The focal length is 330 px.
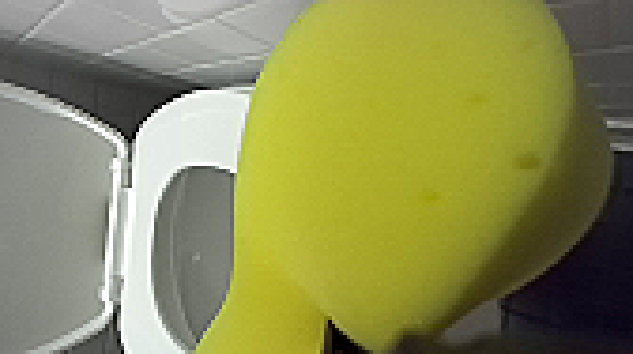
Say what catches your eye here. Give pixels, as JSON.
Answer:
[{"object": "sponge", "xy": [416, 160]}]

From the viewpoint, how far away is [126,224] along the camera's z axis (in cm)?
47.6

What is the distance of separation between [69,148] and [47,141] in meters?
0.026

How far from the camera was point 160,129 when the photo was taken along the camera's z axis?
0.443 m

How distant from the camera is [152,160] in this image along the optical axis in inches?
17.99

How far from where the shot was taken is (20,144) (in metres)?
0.423

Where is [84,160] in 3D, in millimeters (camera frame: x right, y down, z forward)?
(-314, -28, 462)

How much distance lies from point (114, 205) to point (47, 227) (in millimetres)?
86

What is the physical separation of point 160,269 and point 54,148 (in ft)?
0.710

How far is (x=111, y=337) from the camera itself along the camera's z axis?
0.795m

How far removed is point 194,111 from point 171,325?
282 mm

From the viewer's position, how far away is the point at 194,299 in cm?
48.6

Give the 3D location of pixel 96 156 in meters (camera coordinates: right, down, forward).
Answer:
(-0.303, -0.034, 0.470)

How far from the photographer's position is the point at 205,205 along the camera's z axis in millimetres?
490

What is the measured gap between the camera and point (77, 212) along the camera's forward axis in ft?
1.514
